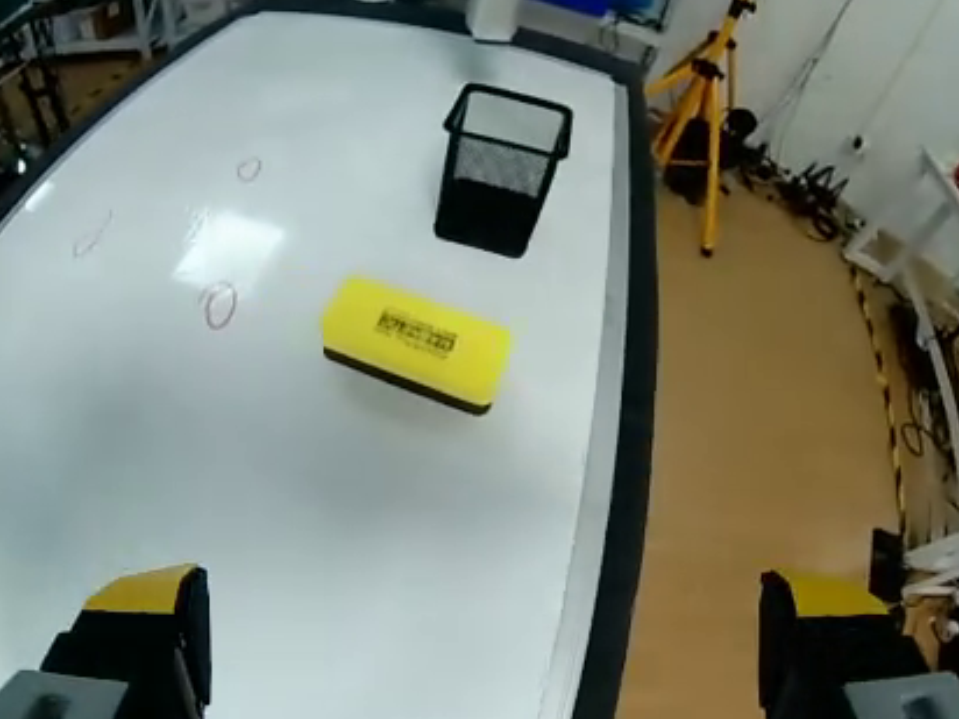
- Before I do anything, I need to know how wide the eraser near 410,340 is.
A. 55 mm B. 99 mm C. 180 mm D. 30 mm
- A. 55 mm
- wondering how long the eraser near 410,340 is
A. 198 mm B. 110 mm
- B. 110 mm
